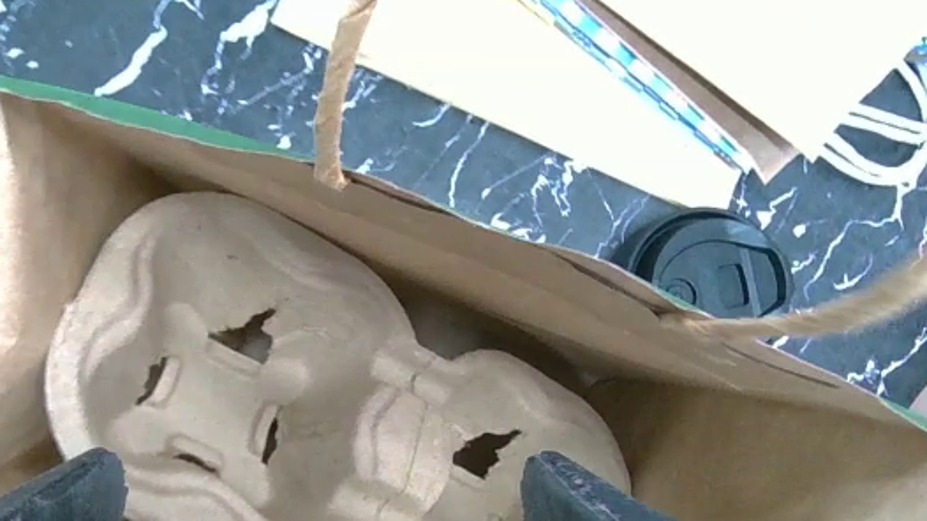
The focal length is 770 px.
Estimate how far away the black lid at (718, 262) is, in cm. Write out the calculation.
Real size ≈ 7.6 cm
Endpoints: (649, 228), (788, 297)
Apparent size = sqrt((788 - 649)^2 + (297 - 228)^2) = 155 px
Depth = focal length * real size / apparent size = 770 * 7.6 / 155 = 37.8 cm
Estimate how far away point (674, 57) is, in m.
0.37
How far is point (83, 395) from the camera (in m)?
0.20
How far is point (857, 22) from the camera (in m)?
0.36
